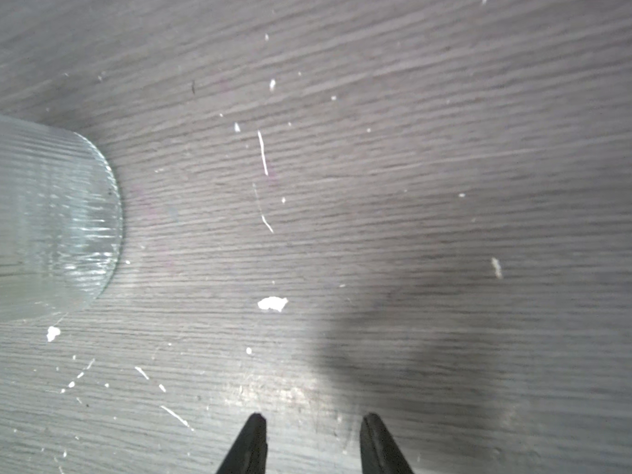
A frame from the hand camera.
Range to pixel <322, 182>?
=> roughly 0.117 metres
If I'm looking through this camera, how far away is pixel <254, 430>?
=> roughly 0.081 metres
Camera distance of pixel <361, 245>?
=> roughly 0.112 metres
Determine whether pixel <234, 232> is positioned farther from the camera than pixel <438, 170>.
=> yes
Tell me the distance from the viewpoint to pixel <353, 26>.
=> roughly 0.113 metres
